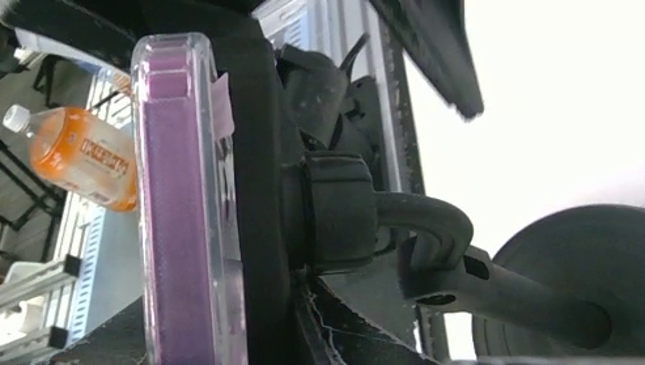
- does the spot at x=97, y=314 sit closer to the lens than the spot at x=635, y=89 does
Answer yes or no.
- No.
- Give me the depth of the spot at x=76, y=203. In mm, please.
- The depth is 870 mm.
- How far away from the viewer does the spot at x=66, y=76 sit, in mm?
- About 3070 mm from the camera.
